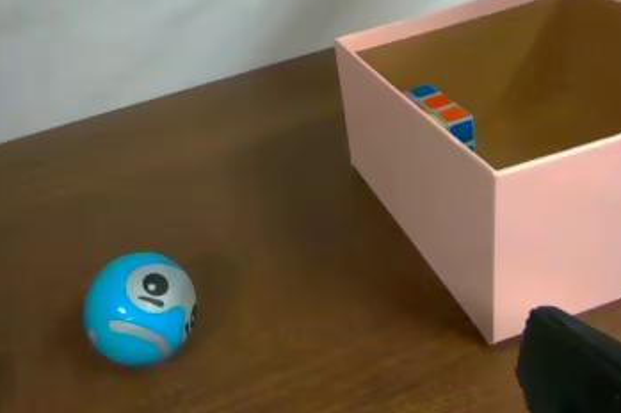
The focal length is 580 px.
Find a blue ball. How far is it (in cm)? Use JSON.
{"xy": [139, 312], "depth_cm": 28.5}
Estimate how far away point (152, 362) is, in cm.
29.6
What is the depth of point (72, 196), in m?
0.488
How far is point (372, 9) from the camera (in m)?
0.638
